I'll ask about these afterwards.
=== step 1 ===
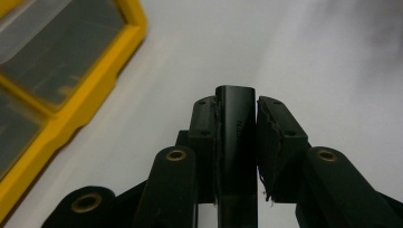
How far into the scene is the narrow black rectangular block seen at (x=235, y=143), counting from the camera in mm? Maybe 88 millimetres.
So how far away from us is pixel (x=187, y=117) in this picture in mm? Its depth is about 226 millimetres.
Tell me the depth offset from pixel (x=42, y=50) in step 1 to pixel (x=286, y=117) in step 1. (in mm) Looks like -103 millimetres.
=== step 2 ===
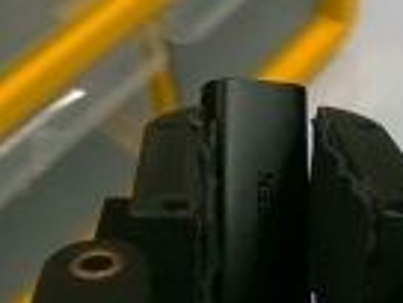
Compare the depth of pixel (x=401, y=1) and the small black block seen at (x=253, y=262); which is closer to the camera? Going with the small black block seen at (x=253, y=262).
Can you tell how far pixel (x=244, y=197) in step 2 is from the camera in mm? The camera is 90 millimetres from pixel (x=244, y=197) in step 2.
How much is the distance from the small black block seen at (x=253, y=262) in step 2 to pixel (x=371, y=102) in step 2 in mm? It comes to 263 millimetres.
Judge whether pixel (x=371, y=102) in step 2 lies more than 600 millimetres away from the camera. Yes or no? no
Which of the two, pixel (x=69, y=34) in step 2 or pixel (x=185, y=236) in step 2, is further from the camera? That would be pixel (x=69, y=34) in step 2.
